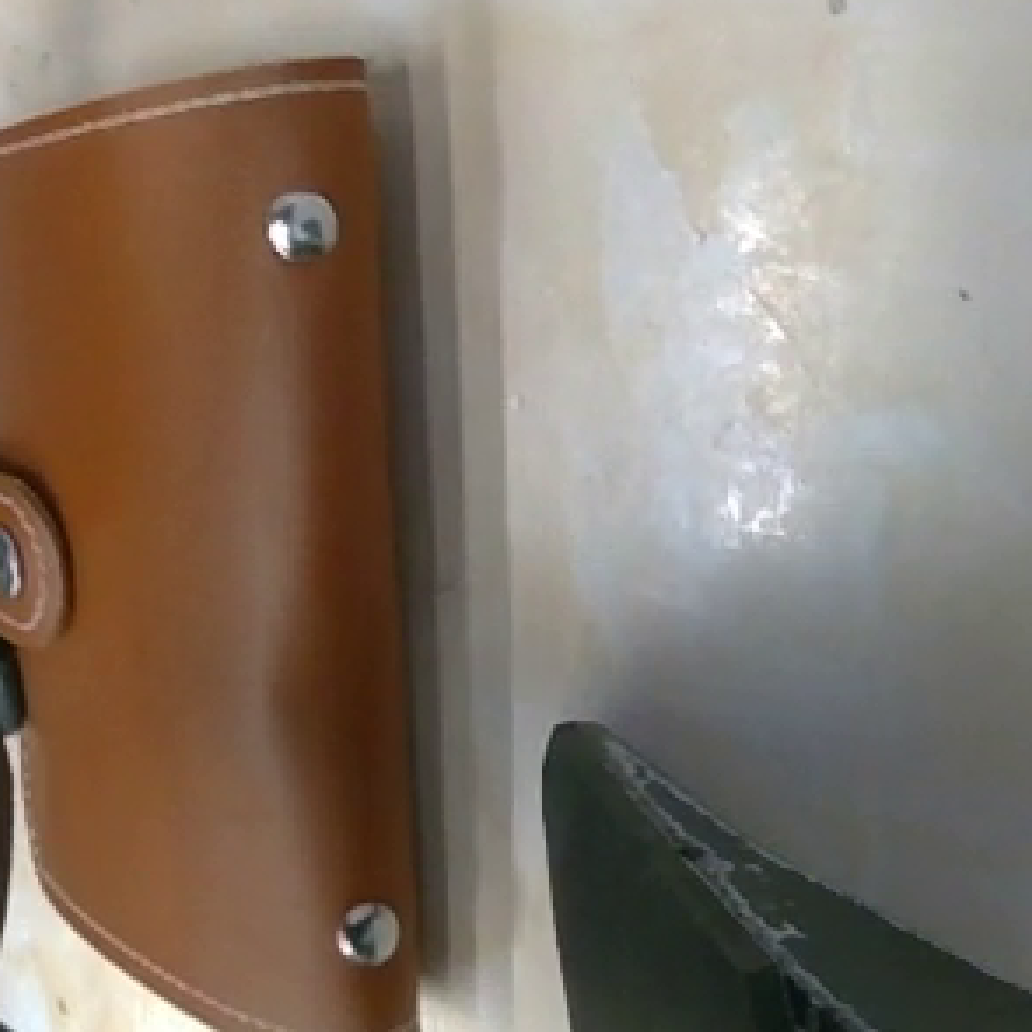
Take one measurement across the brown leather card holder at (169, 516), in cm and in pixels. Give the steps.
Real size ≈ 10.4 cm
Edges: (144, 92), (198, 1017)
Size in pixels = √((198 - 144)² + (1017 - 92)²) = 927 px
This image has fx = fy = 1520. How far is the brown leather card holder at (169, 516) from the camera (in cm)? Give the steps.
Depth = focal length × real size / size in pixels = 1520 × 10.4 / 927 = 17.1 cm
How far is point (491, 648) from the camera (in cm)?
15.8
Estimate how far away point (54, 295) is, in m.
0.169
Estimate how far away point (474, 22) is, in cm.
14.8
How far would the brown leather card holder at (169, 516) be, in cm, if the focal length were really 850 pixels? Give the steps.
Depth = focal length × real size / size in pixels = 850 × 10.4 / 927 = 9.5 cm
